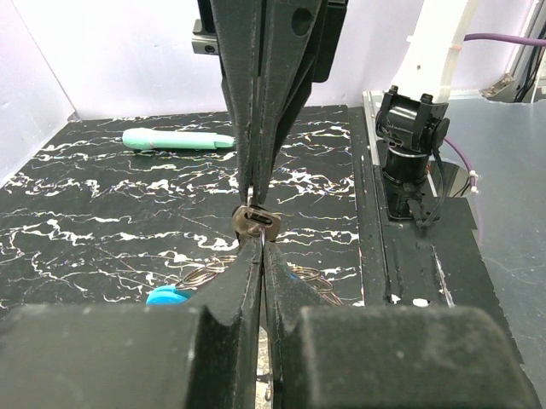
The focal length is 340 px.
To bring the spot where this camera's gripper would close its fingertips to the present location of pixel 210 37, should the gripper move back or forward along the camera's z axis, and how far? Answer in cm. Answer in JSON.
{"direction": "forward", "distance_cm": 3.2}

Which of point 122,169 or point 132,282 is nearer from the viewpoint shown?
point 132,282

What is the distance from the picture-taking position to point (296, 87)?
0.529 feet

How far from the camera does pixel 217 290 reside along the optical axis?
88 mm

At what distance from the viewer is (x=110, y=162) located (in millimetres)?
693

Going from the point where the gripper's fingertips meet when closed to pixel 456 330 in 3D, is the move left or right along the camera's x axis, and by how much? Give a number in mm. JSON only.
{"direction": "right", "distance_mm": 20}

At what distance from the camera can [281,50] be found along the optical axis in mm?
132

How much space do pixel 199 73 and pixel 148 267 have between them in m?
0.483

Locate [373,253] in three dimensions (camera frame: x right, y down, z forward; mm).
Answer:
(145, 63, 455)

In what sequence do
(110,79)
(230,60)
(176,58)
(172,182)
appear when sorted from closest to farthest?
1. (230,60)
2. (172,182)
3. (176,58)
4. (110,79)

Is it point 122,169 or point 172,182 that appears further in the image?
point 122,169

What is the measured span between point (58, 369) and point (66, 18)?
90.9 cm

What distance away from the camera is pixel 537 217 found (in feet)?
1.504

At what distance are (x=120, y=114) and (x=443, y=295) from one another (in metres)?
0.840

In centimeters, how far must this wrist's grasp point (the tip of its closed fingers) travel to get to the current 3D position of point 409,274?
33.6

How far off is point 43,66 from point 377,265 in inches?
34.29

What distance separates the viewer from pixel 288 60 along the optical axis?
0.134 m

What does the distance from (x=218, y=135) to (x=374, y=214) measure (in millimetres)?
338

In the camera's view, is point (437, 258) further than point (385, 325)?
Yes

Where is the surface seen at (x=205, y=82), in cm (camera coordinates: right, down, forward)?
(-14.3, -29.0, 77.2)

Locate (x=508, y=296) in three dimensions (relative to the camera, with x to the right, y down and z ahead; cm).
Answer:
(28.1, 10.3, 38.3)

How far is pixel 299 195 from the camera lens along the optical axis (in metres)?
0.549

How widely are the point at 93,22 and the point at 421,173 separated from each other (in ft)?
2.403

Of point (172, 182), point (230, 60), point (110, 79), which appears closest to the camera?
point (230, 60)

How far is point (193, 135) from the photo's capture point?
0.666 metres

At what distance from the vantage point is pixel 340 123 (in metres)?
0.685

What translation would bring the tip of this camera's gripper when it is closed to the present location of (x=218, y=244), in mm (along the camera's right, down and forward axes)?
(-69, 38, 345)
